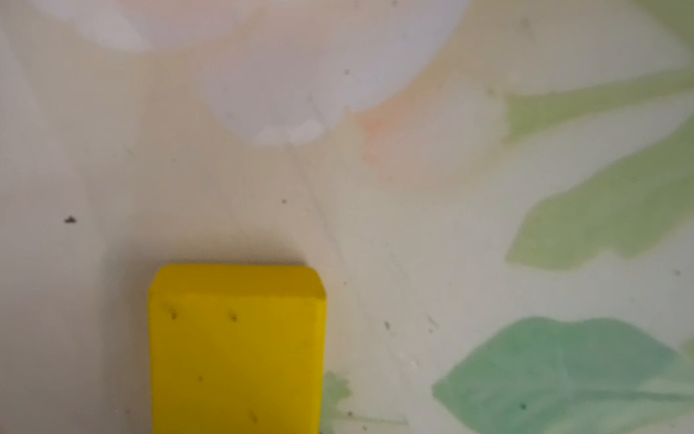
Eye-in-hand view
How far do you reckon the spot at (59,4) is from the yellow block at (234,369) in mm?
67
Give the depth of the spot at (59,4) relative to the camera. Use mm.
68
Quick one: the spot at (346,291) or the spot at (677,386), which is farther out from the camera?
spot at (677,386)
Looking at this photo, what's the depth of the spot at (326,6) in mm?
78
